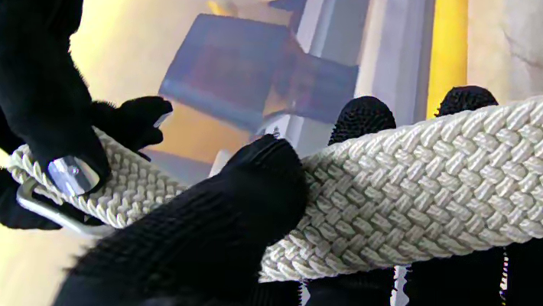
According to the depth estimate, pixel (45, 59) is 166 mm from the camera.
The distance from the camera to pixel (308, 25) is 651 mm.
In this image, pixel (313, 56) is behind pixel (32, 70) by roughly 459 mm.
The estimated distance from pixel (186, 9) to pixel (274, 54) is 150 mm.
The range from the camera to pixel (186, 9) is 654 mm.
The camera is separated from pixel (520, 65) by 419 mm.
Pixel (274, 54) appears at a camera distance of 618 mm.
